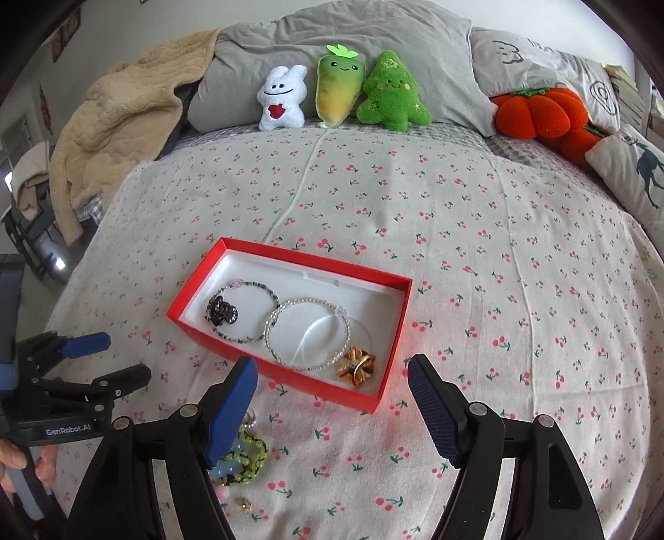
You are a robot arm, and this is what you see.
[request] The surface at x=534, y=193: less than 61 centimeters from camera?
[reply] Yes.
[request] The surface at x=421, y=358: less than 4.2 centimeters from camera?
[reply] No.
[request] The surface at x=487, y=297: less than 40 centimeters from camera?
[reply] Yes.
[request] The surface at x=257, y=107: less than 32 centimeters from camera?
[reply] No.
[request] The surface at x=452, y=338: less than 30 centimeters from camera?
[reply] Yes.
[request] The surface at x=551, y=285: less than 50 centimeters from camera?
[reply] Yes.
